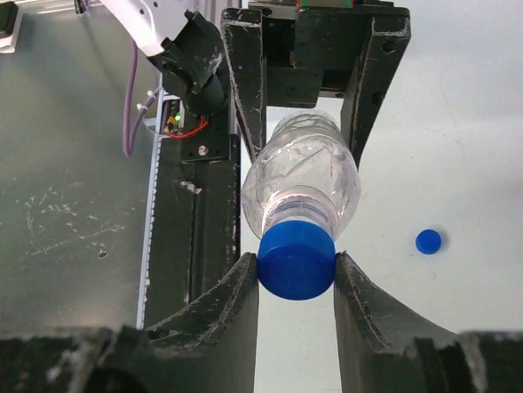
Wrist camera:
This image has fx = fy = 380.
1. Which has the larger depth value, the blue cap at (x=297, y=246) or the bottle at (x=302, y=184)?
The bottle.
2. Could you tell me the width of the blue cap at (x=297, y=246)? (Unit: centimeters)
2.7 cm.
